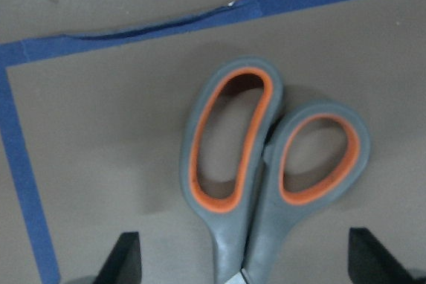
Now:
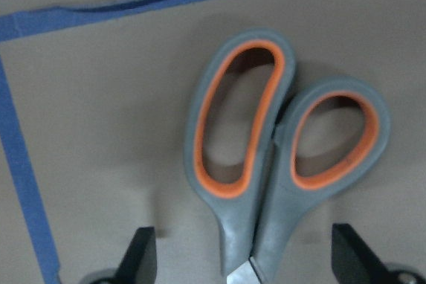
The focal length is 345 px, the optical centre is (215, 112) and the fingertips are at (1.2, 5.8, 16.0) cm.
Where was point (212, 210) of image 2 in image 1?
[206, 224]
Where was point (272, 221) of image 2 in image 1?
[262, 234]
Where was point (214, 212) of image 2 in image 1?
[208, 226]
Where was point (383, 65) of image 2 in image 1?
[363, 89]
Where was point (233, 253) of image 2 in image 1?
[226, 264]
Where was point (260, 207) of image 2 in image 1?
[251, 221]
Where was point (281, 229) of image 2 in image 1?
[270, 242]
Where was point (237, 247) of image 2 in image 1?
[230, 259]
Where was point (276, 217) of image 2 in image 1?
[265, 231]
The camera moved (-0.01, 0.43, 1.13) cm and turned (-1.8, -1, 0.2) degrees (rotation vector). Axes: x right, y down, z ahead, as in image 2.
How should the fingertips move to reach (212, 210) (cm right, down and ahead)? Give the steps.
Match in image 1: (206, 224)
Lens distortion: small
Without the rotation = (206, 224) rotated by (1.8, 1, -0.2) degrees = (212, 212)
Disparity in y = 212 − 210 = 2 px, too small to triangulate
Estimated depth ≈ 14.3 cm
Right of the camera = (x − centre x) × depth / focal length = (212 − 215) × 14.3 / 345 = -0.1 cm
Down from the camera = (y − centre y) × depth / focal length = (210 − 112) × 14.3 / 345 = 4.1 cm
From the fingertips = (right, down, depth) − fingertips = (-0.1, 4.1, 14.3) − (1.2, 5.8, 16.0) = (-1.3, -1.7, -1.7) cm
Would the fingertips close on that exact spot? no
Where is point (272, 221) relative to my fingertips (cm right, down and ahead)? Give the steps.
Match in image 1: (262, 234)
Lens distortion: small
Without the rotation = (262, 234) rotated by (1.8, 1, -0.2) degrees = (268, 222)
Disparity in x = 268 − 272 = -4 px, too small to triangulate
Estimated depth ≈ 14.4 cm
Right of the camera = (x − centre x) × depth / focal length = (272 − 215) × 14.4 / 345 = 2.4 cm
Down from the camera = (y − centre y) × depth / focal length = (221 − 112) × 14.4 / 345 = 4.5 cm
From the fingertips = (right, down, depth) − fingertips = (2.4, 4.5, 14.4) − (1.2, 5.8, 16.0) = (1.2, -1.3, -1.6) cm
Would the fingertips close on that exact spot? maybe
